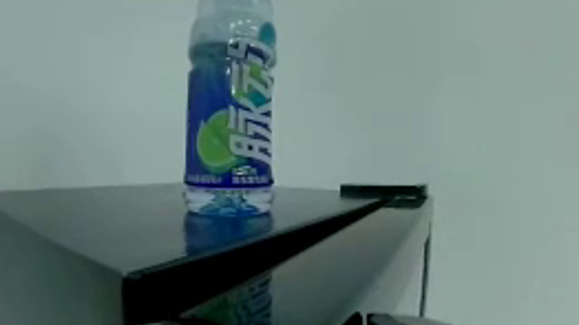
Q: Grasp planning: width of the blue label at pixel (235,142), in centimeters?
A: approx. 5.9 centimeters
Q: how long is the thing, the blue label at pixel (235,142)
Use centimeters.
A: approx. 10.4 centimeters
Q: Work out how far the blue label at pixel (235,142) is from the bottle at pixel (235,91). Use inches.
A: approx. 1.4 inches
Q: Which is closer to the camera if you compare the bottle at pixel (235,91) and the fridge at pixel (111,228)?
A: the fridge
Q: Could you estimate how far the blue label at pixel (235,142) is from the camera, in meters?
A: approx. 0.228 meters
